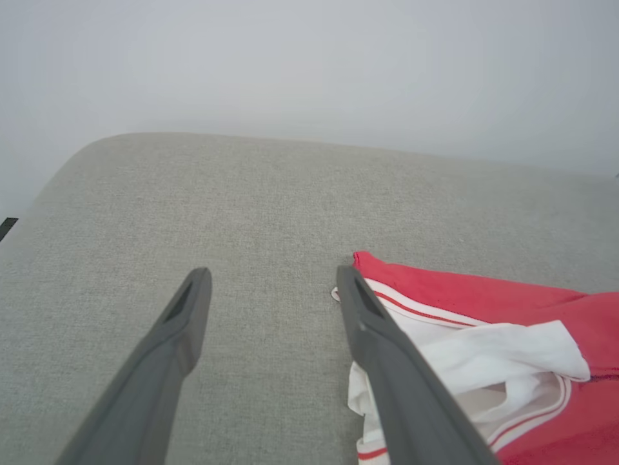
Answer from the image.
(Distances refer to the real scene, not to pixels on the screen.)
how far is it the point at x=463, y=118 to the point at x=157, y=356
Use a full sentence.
The point at x=463, y=118 and the point at x=157, y=356 sit about 63.7 centimeters from each other.
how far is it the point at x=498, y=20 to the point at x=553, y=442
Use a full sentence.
The point at x=498, y=20 and the point at x=553, y=442 sit about 52.5 centimeters from each other.
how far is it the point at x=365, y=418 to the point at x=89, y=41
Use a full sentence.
The point at x=365, y=418 and the point at x=89, y=41 sit about 58.3 centimeters from each other.
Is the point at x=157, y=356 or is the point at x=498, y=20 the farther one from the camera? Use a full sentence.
Between the point at x=157, y=356 and the point at x=498, y=20, the object deeper in the scene is the point at x=498, y=20.
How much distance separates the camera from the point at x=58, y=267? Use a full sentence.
The point at x=58, y=267 appears at a camera distance of 25.7 centimeters.
